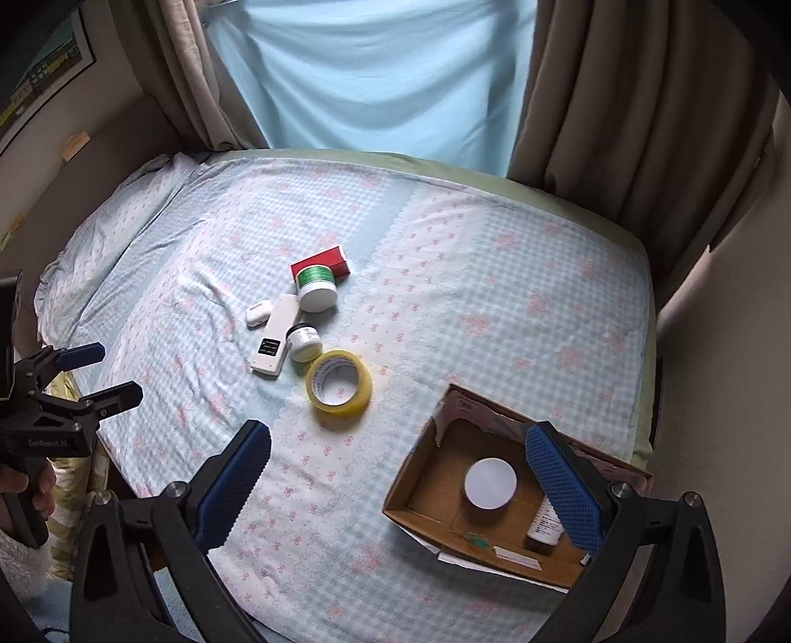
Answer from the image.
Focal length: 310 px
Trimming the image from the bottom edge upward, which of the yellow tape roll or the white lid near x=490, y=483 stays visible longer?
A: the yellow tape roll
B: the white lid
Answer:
A
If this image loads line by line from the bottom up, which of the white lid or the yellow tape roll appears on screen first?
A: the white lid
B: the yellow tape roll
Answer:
A
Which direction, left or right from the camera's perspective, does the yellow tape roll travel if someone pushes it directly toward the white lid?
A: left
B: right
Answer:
B
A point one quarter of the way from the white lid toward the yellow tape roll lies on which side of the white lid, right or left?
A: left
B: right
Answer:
A
